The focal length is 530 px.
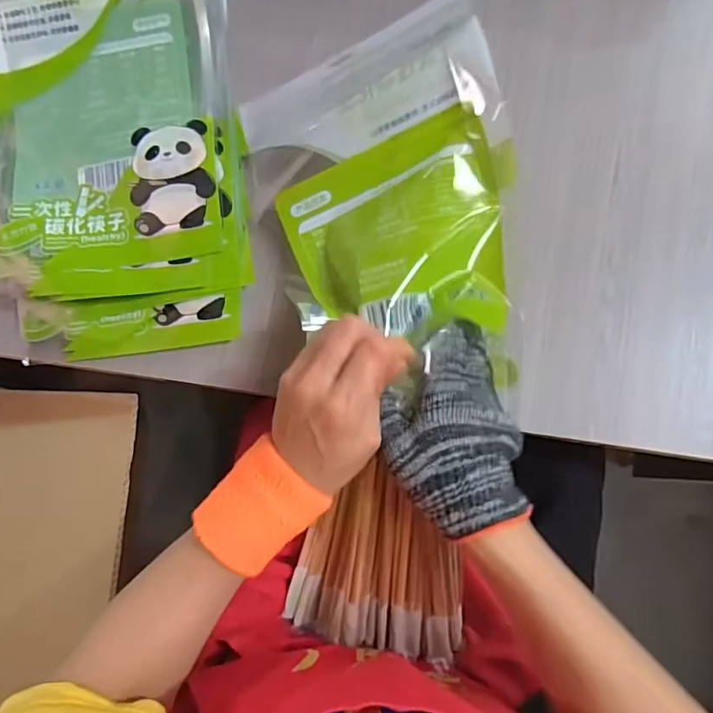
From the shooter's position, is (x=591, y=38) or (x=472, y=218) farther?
(x=591, y=38)

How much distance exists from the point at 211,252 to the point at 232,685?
0.32 m

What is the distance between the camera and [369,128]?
1.341 feet

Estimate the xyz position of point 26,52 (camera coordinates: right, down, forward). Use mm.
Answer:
(-294, -268, 443)

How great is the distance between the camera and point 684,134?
18.11 inches

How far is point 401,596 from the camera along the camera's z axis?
1.324ft

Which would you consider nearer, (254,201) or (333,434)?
(333,434)

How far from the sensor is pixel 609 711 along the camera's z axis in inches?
11.87

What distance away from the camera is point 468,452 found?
321 mm

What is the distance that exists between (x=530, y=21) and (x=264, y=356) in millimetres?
349

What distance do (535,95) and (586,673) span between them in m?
0.42

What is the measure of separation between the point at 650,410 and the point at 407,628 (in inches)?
9.54

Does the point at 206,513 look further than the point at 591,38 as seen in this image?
No

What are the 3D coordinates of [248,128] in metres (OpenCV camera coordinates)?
(-0.096, -0.192, 0.452)

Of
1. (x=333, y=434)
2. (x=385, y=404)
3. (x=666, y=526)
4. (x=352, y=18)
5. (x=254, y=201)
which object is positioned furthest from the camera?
(x=666, y=526)

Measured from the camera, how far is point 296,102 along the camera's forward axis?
0.45m

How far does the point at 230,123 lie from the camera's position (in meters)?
0.45

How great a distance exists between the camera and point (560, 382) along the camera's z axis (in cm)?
42.2

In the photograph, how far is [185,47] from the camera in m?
0.45

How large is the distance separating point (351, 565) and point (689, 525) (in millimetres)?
665

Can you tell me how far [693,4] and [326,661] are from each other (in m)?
0.58

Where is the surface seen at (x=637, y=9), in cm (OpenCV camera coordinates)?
(21.7, -27.5, 47.8)

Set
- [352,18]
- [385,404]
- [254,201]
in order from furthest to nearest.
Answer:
[352,18], [254,201], [385,404]
